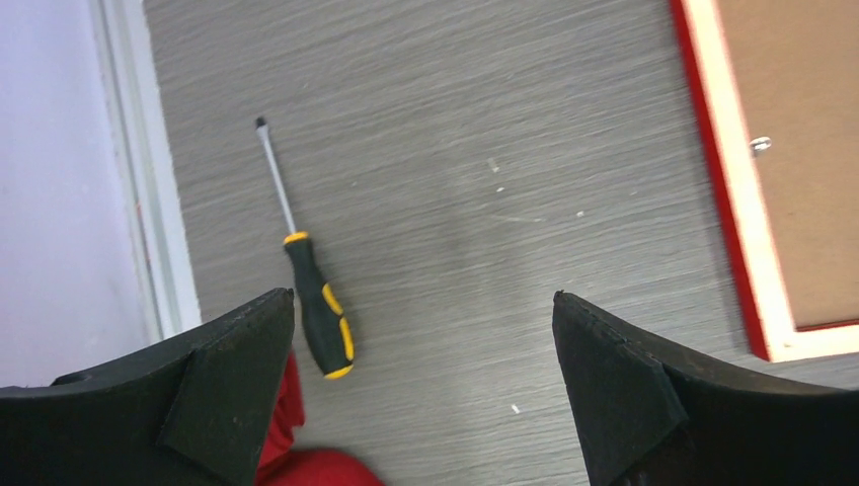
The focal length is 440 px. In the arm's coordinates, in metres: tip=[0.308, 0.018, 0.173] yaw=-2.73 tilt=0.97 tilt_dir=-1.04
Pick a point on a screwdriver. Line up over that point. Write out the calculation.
Screwdriver: pixel (326, 331)
Spot straight below the gripper: (465, 290)
Offset right in the picture ≈ -0.090 m
Offset up in the picture ≈ -0.027 m
Picture right, in the arm's axes = (cos(yaw), sin(yaw)) = (cos(-2.73), sin(-2.73)) = (-0.916, -0.400)
Picture up, in the arm's axes = (-sin(yaw), cos(yaw)) = (0.400, -0.916)
Move = offset right · picture right + offset up · picture up = -0.090 · (-0.916, -0.400) + (-0.027) · (0.400, -0.916) = (0.072, 0.061) m
New position = tip + move = (0.308, 0.018) + (0.072, 0.061) = (0.380, 0.079) m
Distance to move = √(0.072² + 0.061²) = 0.094 m
Lined up already (within 0.02 m)? 0.094 ≥ 0.02, so no
